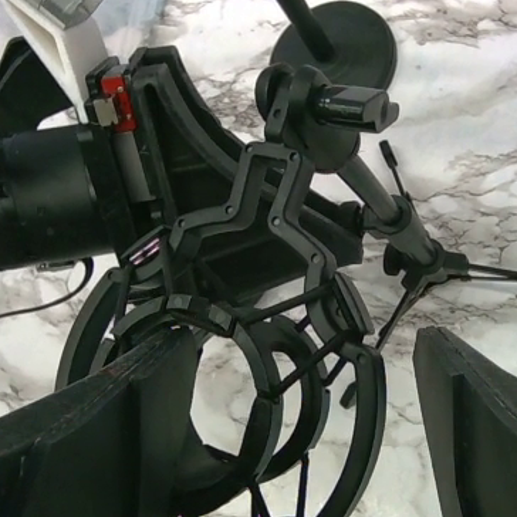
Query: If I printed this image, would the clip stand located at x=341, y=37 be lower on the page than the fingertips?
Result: no
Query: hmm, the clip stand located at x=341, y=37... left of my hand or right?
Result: right
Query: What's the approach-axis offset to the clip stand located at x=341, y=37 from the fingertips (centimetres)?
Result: 35.4 centimetres
